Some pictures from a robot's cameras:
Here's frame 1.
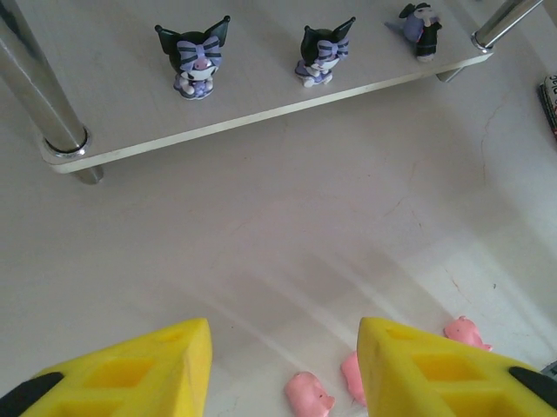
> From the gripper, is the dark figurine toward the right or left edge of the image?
left
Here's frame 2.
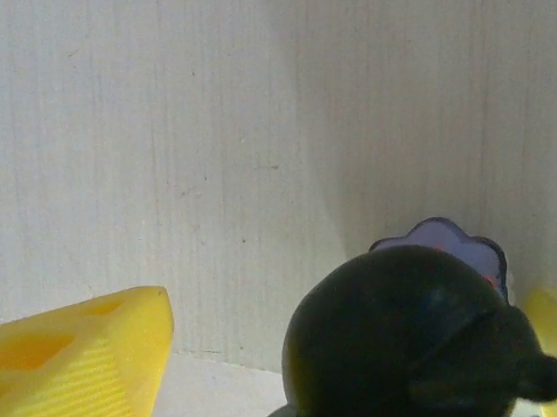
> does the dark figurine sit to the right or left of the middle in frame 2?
right
